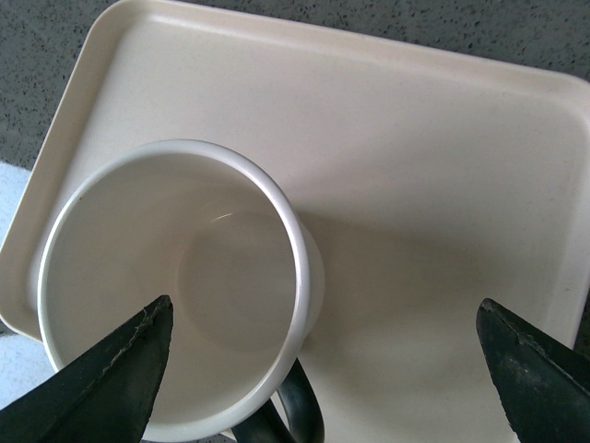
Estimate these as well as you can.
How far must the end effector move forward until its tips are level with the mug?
0.078 metres.

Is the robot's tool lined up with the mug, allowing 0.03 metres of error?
Nope.

